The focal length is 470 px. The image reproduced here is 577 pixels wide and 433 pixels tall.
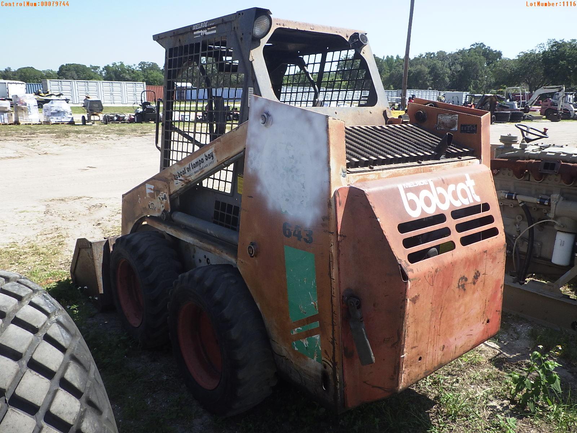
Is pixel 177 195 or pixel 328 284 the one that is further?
pixel 177 195

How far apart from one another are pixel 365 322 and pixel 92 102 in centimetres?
2690

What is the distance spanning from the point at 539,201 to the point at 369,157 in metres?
2.81

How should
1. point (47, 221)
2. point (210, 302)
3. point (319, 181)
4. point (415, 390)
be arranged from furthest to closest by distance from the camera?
point (47, 221) > point (415, 390) > point (210, 302) > point (319, 181)

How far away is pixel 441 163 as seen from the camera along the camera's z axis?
115 inches

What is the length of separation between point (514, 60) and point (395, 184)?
80113mm

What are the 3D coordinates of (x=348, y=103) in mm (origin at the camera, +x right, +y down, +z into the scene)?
(526, -999, 4105)

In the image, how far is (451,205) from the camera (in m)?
2.66

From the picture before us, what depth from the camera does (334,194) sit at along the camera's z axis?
7.49 feet

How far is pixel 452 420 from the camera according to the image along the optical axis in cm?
312

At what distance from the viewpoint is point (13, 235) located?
7020mm

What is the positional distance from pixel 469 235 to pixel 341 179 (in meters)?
0.98

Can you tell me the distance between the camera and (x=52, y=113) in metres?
23.7

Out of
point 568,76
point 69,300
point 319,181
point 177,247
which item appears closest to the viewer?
point 319,181

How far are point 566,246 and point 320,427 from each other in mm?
3052

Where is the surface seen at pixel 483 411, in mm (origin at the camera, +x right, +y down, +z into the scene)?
(1359, 1359, 3242)

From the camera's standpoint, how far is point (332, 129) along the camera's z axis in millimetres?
2287

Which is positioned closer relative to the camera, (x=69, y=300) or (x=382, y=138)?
(x=382, y=138)

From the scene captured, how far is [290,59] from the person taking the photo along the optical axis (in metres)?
4.18

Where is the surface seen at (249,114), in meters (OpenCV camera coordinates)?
(-0.24, -0.63, 2.88)

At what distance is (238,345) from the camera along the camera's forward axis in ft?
8.94

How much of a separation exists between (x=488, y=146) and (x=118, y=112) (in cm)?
3367

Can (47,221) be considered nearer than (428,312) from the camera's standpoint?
No
